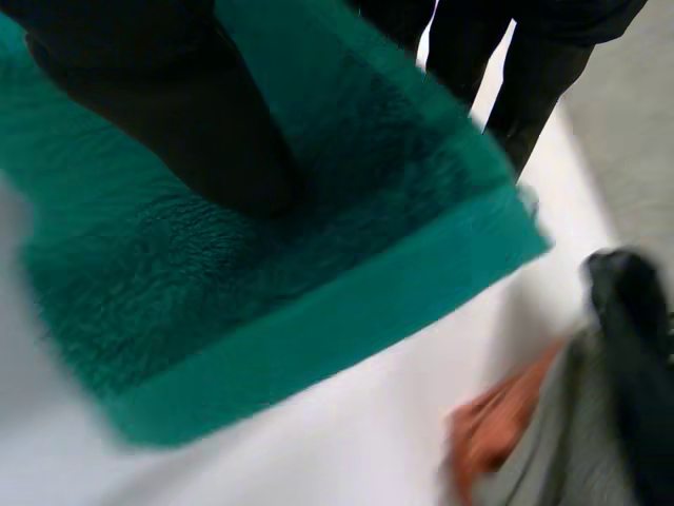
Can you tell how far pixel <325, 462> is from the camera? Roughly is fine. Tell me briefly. Pixel <325, 462> appears at a camera distance of 18 cm.
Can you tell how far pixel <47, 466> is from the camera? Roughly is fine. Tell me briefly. Pixel <47, 466> appears at a camera distance of 13 cm.
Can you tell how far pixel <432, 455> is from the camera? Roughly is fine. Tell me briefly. Pixel <432, 455> appears at a camera distance of 22 cm.
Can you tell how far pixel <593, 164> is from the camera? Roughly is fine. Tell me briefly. Pixel <593, 164> appears at a camera distance of 50 cm.
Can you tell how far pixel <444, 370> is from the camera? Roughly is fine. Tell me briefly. Pixel <444, 370> appears at a camera distance of 24 cm.
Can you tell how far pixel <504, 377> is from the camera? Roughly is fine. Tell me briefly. Pixel <504, 377> appears at a camera distance of 28 cm.
